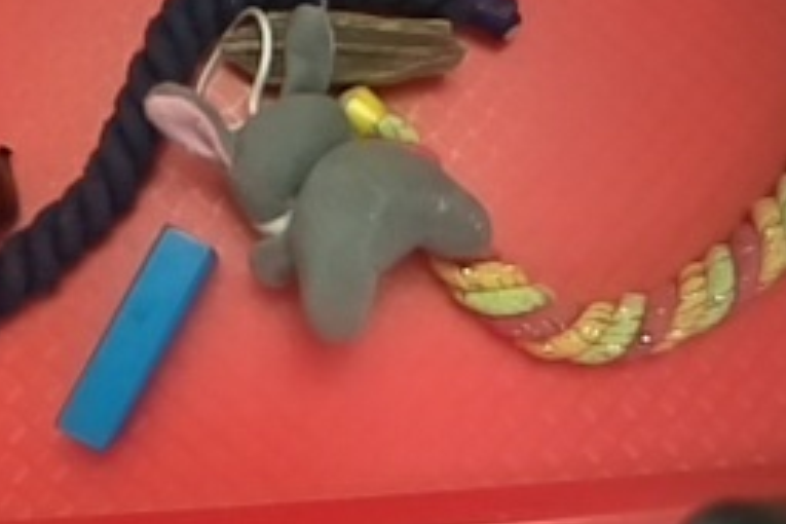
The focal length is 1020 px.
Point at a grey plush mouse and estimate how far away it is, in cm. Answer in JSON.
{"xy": [340, 204], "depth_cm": 25.1}
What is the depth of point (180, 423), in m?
0.29
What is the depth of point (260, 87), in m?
0.28
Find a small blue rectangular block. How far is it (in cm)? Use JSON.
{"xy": [177, 266], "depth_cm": 27.2}
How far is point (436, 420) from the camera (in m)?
0.29
